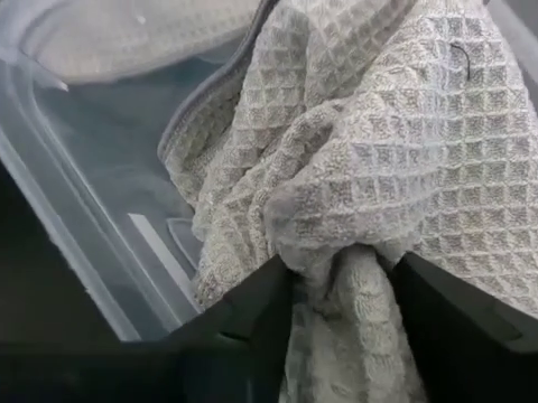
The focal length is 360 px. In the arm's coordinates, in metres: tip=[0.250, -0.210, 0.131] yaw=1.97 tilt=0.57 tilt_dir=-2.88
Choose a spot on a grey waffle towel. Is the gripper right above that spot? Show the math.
Grey waffle towel: pixel (401, 191)
Where the gripper would land: (348, 264)
Gap right in the picture ≈ 0.007 m
Gap up in the picture ≈ 0.016 m
Picture right, in the arm's axes = (cos(yaw), sin(yaw)) = (cos(1.97), sin(1.97)) = (-0.389, 0.921)
Picture up, in the arm's axes = (-sin(yaw), cos(yaw)) = (-0.921, -0.389)
Move = gap right * picture right + gap up * picture up = 0.007 * (-0.389, 0.921) + 0.016 * (-0.921, -0.389) = (-0.017, 0.000) m
New position = tip + move = (0.250, -0.210) + (-0.017, 0.000) = (0.233, -0.210) m
Distance to move = sqrt((-0.017)^2 + 0.000^2) = 0.017 m
Lined up (within 0.02 m)? 0.017 < 0.02, so yes
